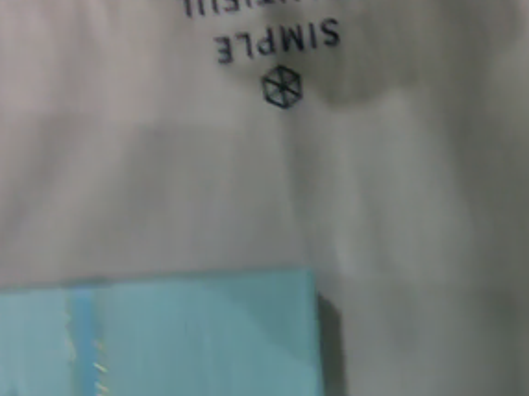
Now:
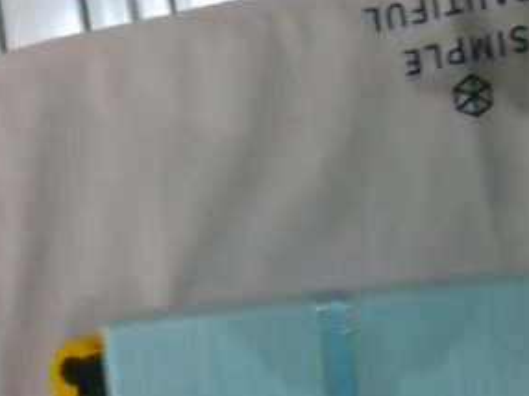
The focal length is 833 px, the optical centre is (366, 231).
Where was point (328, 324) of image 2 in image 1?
[78, 314]
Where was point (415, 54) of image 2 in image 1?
[226, 42]
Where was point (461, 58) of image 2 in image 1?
[271, 48]
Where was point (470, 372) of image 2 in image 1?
[226, 363]
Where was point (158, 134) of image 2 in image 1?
out of view
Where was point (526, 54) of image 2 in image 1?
[336, 47]
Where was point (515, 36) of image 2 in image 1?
[325, 28]
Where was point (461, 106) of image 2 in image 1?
[269, 96]
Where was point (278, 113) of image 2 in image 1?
[83, 97]
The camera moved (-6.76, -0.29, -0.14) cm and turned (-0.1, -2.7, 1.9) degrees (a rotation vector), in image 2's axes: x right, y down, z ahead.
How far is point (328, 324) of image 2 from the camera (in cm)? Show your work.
Same point in image 1: (78, 314)
Lens distortion: small
Without the rotation = (78, 314) rotated by (0.1, 2.7, -1.9) degrees = (124, 320)
Disparity in x = 124 - 328 = -204 px
Pixels from centre = 124 - 366 = -242 px
Depth = (focal length · move right - pixels from centre · move ahead) / disparity = (833 · (-6.76) - (-242) · (-0.14)) / (-204) = (-5631.08 - 33.88) / (-204) = -5664.96 / (-204) = 27.8 cm
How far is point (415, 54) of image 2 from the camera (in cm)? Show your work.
Same point in image 1: (226, 42)
Lens distortion: small
Without the rotation = (226, 42) rotated by (0.1, 2.7, -1.9) degrees = (260, 46)
Disparity in x = 260 - 415 = -155 px
Pixels from centre = 260 - 366 = -106 px
Depth = (focal length · move right - pixels from centre · move ahead) / disparity = (833 · (-6.76) - (-106) · (-0.14)) / (-155) = (-5631.08 - 14.84) / (-155) = -5645.92 / (-155) = 36.4 cm
